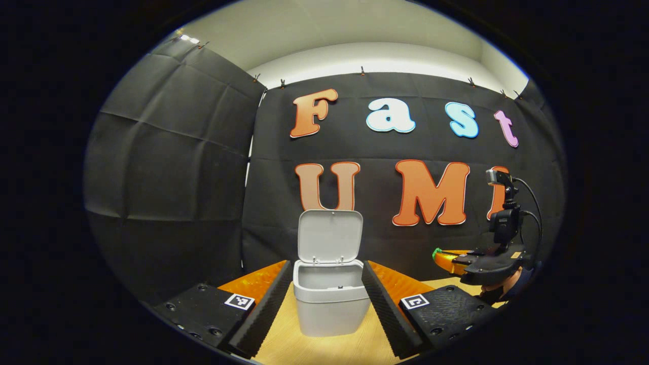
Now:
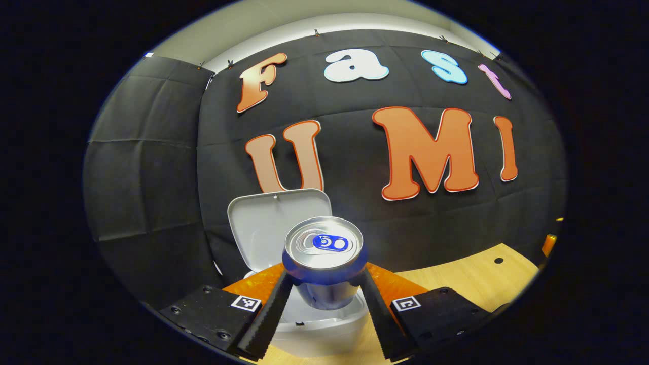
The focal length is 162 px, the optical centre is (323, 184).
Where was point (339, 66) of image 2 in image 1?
[378, 115]
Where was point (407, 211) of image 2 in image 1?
[408, 234]
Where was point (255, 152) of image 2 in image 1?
[303, 175]
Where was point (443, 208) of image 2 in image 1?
[434, 236]
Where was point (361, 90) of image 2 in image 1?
[391, 141]
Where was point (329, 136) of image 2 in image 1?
[364, 175]
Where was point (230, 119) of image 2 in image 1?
[282, 140]
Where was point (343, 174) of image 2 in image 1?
[368, 203]
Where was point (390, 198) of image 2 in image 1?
[397, 224]
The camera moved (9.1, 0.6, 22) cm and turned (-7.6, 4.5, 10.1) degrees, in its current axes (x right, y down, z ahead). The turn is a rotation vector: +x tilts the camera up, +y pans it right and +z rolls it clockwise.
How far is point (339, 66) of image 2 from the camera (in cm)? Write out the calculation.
In image 1: (378, 115)
Lens distortion: too large to triangulate
Depth by eye ~ 49.5 cm
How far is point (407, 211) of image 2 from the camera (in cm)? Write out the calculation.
In image 1: (408, 234)
Lens distortion: too large to triangulate
Depth by eye ~ 49.9 cm
